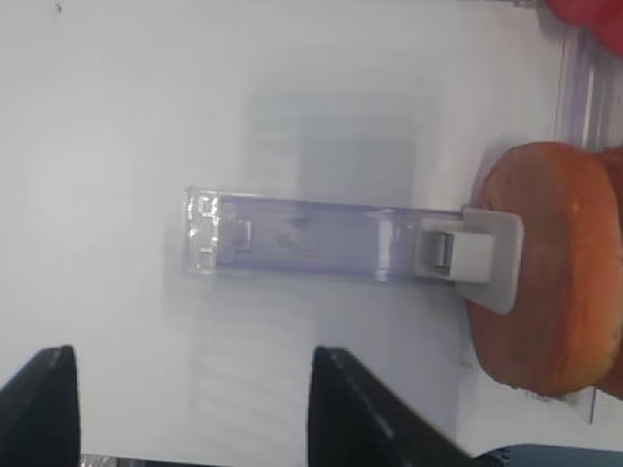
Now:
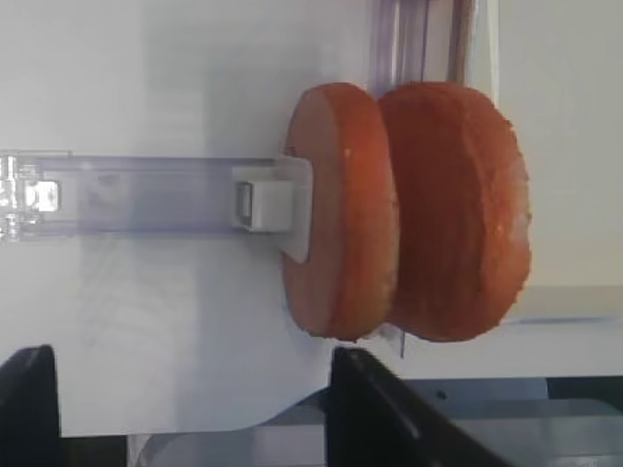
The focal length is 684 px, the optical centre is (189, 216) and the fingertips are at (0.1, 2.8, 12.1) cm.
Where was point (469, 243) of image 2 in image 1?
out of view
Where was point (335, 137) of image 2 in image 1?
[558, 192]
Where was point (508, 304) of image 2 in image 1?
out of view
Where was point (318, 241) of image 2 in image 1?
[529, 293]
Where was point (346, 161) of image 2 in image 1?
[574, 215]
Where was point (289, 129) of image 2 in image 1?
[480, 186]
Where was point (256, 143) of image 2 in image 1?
[442, 197]
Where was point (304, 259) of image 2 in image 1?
[508, 310]
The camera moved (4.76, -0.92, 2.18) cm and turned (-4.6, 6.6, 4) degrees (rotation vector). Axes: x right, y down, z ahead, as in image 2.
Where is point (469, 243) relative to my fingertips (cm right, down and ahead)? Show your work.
Same point in image 1: out of view, so can't triangulate
Depth ~ 22.0 cm
Right of the camera = (x - centre x) * depth / focal length = (469 - 189) * 22.0 / 684 = 9.0 cm
Down from the camera = (y - centre y) * depth / focal length = (243 - 216) * 22.0 / 684 = 0.9 cm
From the fingertips = (right, down, depth) - fingertips = (9.0, 0.9, 22.0) - (0.1, 2.8, 12.1) = (8.9, -1.9, 9.9) cm
Between the fingers? no
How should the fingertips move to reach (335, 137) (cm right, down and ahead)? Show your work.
Same point in image 1: (558, 192)
Lens distortion: small
Corrected for the turn = (558, 192) rotated by (4.6, -6.6, -4) degrees = (460, 118)
Shift in x = 460 - 335 = 125 px
Pixels from centre = 460 - 189 = 271 px
Depth = (focal length * move right - pixels from centre * move ahead) / shift = (684 * 4.76 - 271 * 2.18) / 125 = (3255.84 - 590.78) / 125 = 2665.06 / 125 = 21.3 cm
Right of the camera = (x - centre x) * depth / focal length = (335 - 189) * 21.3 / 684 = 4.5 cm
Down from the camera = (y - centre y) * depth / focal length = (137 - 216) * 21.3 / 684 = -2.5 cm
From the fingertips = (right, down, depth) - fingertips = (4.5, -2.5, 21.3) - (0.1, 2.8, 12.1) = (4.4, -5.3, 9.2) cm
Between the fingers? no
